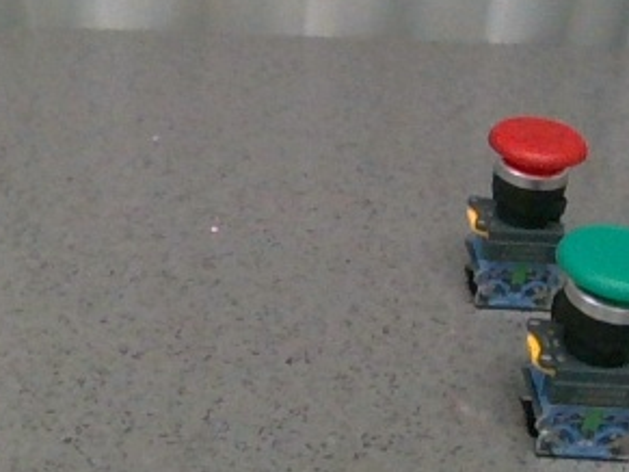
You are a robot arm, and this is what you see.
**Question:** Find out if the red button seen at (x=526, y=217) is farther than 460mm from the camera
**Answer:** No

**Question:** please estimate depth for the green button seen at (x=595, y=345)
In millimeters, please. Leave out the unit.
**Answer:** 283

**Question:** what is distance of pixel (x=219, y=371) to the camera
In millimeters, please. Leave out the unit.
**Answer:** 332

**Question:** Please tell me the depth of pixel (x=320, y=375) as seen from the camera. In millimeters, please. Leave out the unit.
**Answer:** 334

